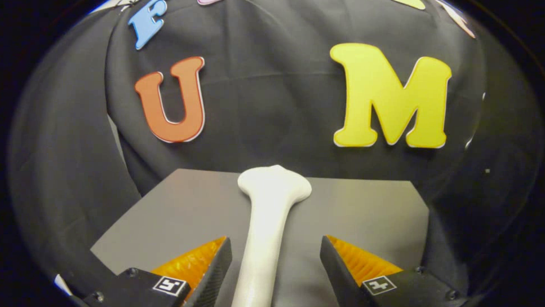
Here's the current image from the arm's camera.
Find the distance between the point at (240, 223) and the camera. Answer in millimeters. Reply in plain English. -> Relative to the camera, the point at (240, 223) sits at a depth of 209 millimeters.
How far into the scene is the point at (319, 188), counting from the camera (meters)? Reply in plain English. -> From the lens, the point at (319, 188) is about 0.281 meters away.
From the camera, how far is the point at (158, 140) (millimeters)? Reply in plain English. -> The distance from the camera to the point at (158, 140) is 551 millimeters.
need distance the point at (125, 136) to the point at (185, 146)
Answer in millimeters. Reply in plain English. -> The straight-line distance between the point at (125, 136) and the point at (185, 146) is 292 millimeters.
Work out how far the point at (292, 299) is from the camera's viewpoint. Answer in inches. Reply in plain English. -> The point at (292, 299) lies at roughly 4.1 inches from the camera.
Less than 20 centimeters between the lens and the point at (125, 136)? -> nope
